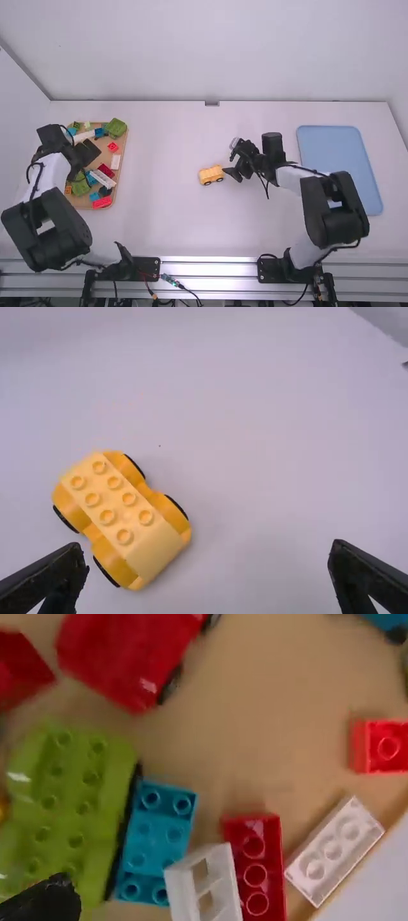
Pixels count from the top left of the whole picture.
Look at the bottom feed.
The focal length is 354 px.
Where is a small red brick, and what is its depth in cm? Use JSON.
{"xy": [382, 746], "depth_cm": 21.7}
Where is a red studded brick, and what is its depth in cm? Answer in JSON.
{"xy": [255, 873], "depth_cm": 19.8}
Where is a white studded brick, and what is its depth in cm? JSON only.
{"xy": [335, 850], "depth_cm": 21.8}
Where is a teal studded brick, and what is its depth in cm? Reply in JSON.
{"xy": [154, 839], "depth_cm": 18.9}
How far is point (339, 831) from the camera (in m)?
0.218
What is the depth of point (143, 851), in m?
0.188
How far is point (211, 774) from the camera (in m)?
0.215
